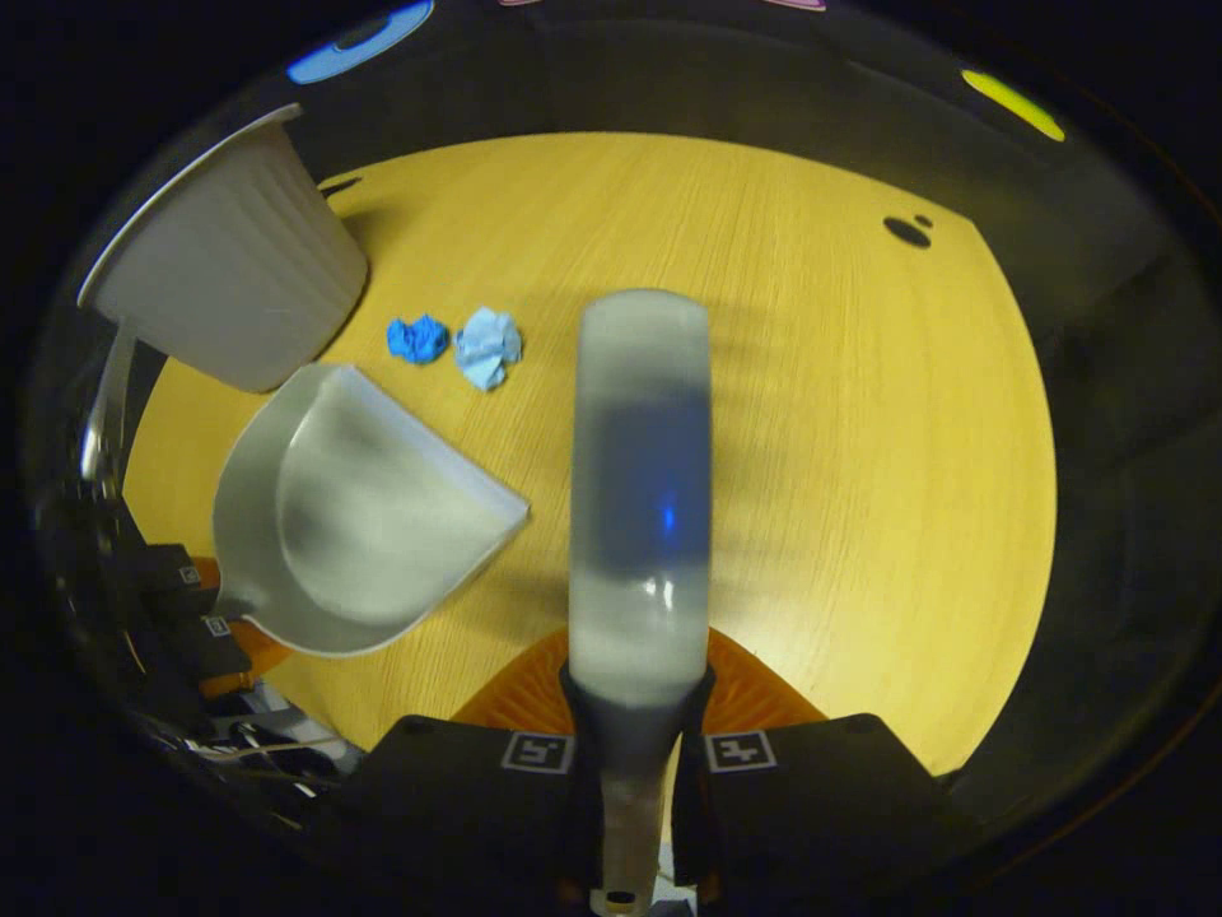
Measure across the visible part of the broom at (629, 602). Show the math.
Physical size ≈ 3.5 cm
Edge pixels: (569, 601), (707, 604)
Size in pixels = √((707 − 569)² + (604 − 601)²) = 138 px
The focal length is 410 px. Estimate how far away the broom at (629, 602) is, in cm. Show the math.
Depth = focal length × physical size / size in pixels = 410 × 3.5 / 138 = 10.4 cm
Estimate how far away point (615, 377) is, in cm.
10.2
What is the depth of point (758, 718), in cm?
7.6
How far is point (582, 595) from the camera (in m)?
0.098
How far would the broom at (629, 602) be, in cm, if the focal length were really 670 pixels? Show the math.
Depth = focal length × physical size / size in pixels = 670 × 3.5 / 138 = 17.0 cm
